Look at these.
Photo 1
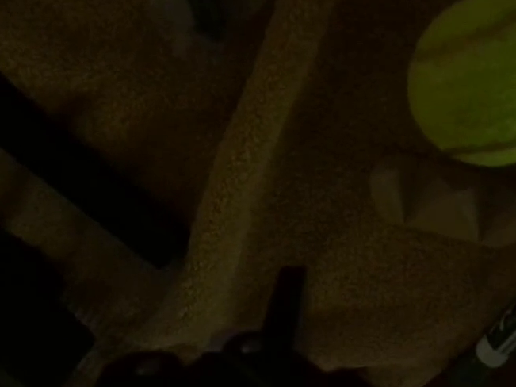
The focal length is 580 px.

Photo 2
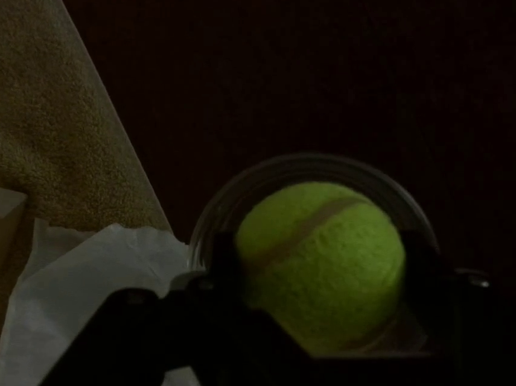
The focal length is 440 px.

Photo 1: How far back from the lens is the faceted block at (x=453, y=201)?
The range from the camera to the faceted block at (x=453, y=201) is 9.4 inches.

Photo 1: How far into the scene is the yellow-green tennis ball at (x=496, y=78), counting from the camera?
The yellow-green tennis ball at (x=496, y=78) is at a depth of 7.0 inches.

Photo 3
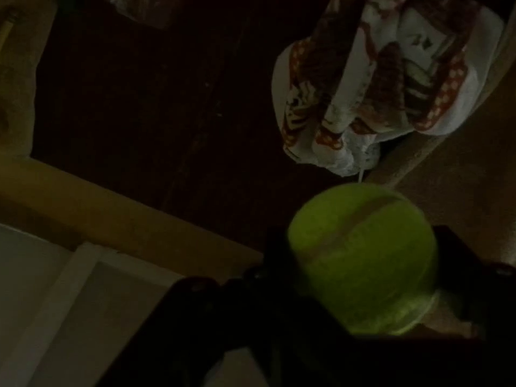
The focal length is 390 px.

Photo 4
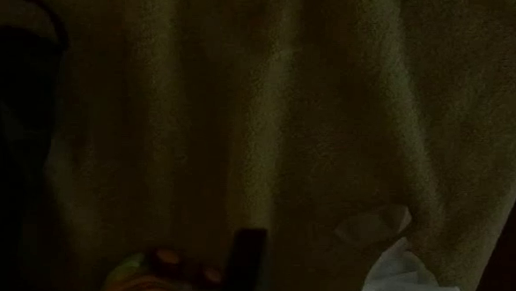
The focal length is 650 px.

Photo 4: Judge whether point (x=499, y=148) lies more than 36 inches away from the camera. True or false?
False

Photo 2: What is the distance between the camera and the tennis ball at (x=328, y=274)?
The camera sees the tennis ball at (x=328, y=274) at a depth of 5.3 inches.

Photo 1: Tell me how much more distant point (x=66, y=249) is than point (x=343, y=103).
Behind point (x=343, y=103), at a greater camera distance, sits point (x=66, y=249), by 3.1 inches.

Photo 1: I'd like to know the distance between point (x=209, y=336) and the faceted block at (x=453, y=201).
Going straight from point (x=209, y=336) to the faceted block at (x=453, y=201) covers 6.1 inches.

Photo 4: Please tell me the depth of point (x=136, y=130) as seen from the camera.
Point (x=136, y=130) appears at a camera distance of 21.0 inches.

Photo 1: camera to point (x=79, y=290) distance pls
Looking through the camera, point (x=79, y=290) is about 13.5 inches away.

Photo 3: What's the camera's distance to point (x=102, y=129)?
The distance between the lens and point (x=102, y=129) is 20.4 inches.

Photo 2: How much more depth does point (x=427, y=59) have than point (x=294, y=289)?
Seen from the camera, point (x=427, y=59) lies further off than point (x=294, y=289) by about 4.6 inches.

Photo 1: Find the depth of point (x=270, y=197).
Point (x=270, y=197) has a depth from the camera of 11.1 inches.

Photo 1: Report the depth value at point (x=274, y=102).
The camera depth at point (x=274, y=102) is 9.5 inches.

